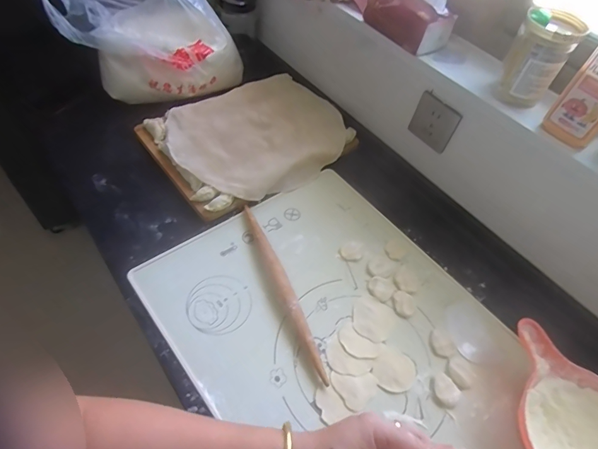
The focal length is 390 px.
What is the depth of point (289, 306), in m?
0.618
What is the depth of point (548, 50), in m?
0.554
